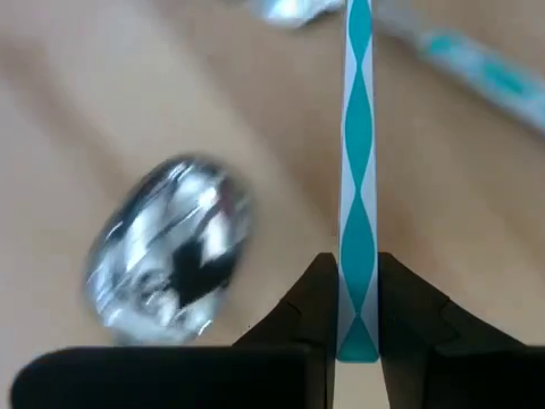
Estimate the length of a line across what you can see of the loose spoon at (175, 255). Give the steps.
Physical size ≈ 3.9 cm
Edge pixels: (104, 224), (230, 279)
Size in the image = √((230 - 104)² + (279 - 224)²) = 137 px
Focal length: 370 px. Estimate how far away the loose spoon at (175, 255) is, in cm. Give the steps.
Distance = focal length · physical size / size in the image = 370 · 3.9 / 137 = 10.5 cm
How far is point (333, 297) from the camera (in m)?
0.08
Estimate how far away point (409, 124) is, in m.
0.11
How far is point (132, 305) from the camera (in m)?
0.10
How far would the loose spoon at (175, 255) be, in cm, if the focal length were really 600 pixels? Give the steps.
Distance = focal length · physical size / size in the image = 600 · 3.9 / 137 = 17.1 cm
